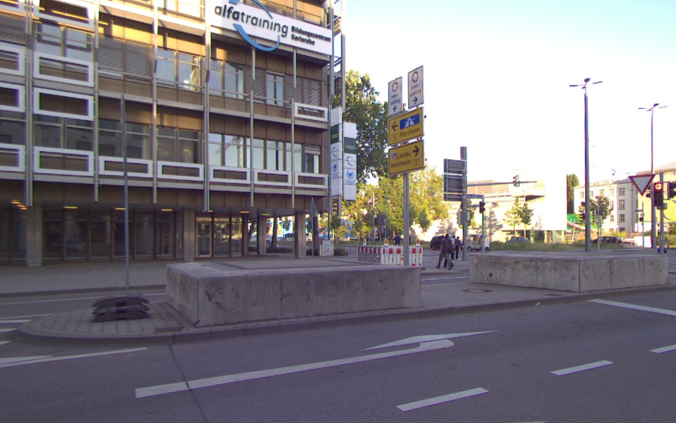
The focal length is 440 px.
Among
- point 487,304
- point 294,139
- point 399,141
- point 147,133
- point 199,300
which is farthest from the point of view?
point 294,139

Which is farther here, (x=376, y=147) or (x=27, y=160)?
(x=376, y=147)

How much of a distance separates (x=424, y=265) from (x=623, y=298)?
12.5 m

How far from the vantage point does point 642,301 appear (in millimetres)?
8832

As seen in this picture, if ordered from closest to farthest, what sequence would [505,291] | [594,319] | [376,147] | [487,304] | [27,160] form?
[594,319] → [487,304] → [505,291] → [27,160] → [376,147]

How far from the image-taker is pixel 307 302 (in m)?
7.06

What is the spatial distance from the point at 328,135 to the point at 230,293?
72.5 ft

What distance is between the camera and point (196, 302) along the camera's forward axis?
6330mm

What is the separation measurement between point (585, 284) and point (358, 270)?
20.3 feet

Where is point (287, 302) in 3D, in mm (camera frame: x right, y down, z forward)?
(-773, 1343, 6886)

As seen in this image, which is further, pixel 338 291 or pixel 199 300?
pixel 338 291

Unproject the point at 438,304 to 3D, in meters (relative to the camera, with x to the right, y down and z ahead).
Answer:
(1.82, 1.61, 7.87)

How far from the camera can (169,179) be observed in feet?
76.3

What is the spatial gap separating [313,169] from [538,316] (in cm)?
2421

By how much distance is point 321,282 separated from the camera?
719cm

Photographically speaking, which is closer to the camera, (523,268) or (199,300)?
(199,300)

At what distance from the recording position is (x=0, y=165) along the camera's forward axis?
19822 millimetres

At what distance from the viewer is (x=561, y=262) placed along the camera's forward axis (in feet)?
34.0

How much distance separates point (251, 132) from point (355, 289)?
2080cm

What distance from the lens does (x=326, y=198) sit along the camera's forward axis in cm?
2778

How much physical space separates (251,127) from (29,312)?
62.6 feet

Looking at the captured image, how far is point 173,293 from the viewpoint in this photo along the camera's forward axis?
8.13 metres

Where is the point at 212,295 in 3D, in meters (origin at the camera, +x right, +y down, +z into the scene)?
(-1.77, 1.15, 6.38)
